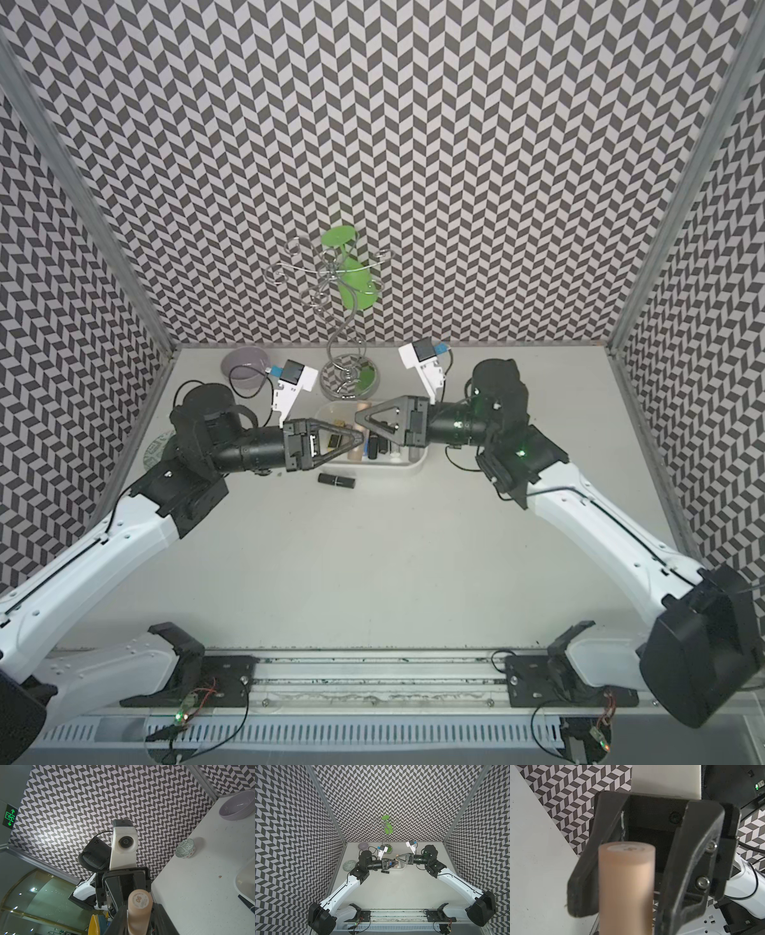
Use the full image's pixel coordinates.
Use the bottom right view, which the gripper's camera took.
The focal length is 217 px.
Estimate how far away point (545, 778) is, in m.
0.721
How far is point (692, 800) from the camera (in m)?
0.123
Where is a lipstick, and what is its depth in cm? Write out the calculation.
Location: (625, 913)
Edges: (599, 929), (652, 929)
Size in the image = 652 − 599 = 53 px
Actual size ≈ 2.0 cm
Depth = focal length × actual size / size in the image = 217 × 2.0 / 53 = 8.2 cm
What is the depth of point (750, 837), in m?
0.658
